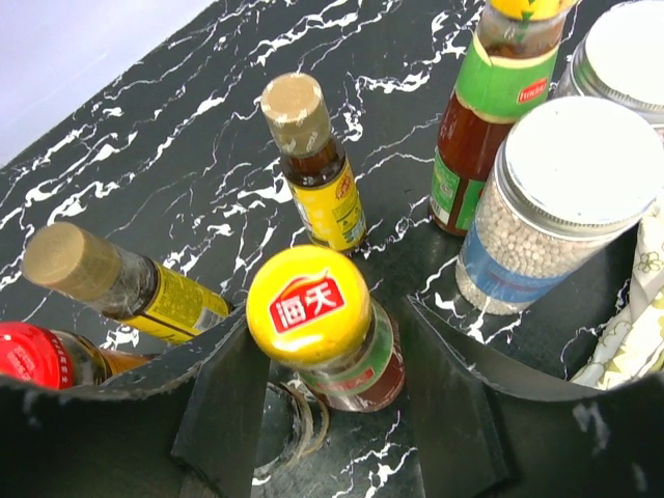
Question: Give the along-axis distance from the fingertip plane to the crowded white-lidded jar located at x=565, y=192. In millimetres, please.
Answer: 30

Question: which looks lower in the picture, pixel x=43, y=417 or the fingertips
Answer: Pixel x=43, y=417.

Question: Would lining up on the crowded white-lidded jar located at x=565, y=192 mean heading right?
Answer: Yep.

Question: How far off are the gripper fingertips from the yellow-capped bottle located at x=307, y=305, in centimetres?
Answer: 4.7

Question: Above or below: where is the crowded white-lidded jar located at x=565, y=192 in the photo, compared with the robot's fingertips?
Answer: Above.

